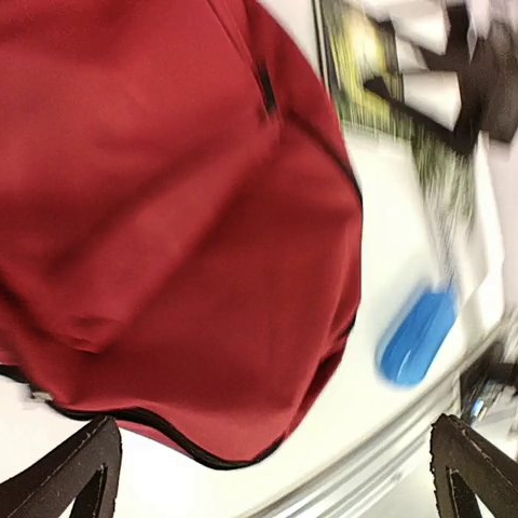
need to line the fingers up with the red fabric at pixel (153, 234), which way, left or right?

left

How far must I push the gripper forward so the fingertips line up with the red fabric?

0.136 meters

